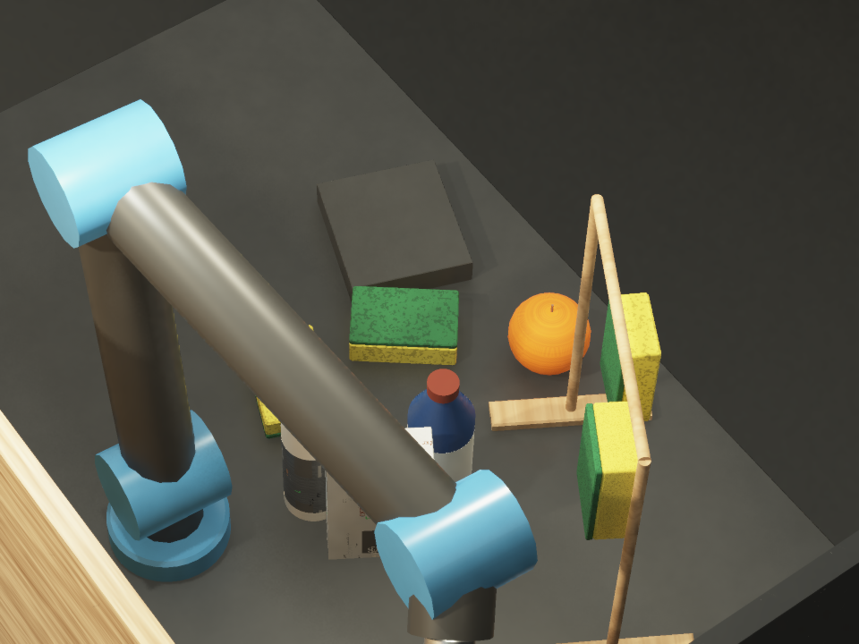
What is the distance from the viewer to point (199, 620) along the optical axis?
89.10 inches

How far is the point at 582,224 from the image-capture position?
11.583ft

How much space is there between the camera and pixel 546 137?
3.63m

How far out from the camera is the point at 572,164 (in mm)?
3597

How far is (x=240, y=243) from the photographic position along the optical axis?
2.53 meters

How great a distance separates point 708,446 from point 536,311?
0.22m

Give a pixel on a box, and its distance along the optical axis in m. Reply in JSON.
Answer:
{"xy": [395, 229], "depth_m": 2.505}

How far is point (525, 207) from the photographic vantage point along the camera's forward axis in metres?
3.55

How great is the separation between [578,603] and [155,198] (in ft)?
2.08

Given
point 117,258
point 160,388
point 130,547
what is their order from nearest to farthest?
point 117,258, point 160,388, point 130,547

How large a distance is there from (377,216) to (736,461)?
0.45 m

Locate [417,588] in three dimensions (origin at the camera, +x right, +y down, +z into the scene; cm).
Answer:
(-0.9, 20.8, 188.0)

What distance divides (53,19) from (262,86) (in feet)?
3.86

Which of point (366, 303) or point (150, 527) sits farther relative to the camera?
point (366, 303)

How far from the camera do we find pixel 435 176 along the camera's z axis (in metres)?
2.55

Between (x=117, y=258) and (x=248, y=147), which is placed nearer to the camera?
(x=117, y=258)

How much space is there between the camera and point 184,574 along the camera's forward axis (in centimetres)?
227.7

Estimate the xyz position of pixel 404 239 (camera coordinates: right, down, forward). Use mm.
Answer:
(-25, -85, 2498)
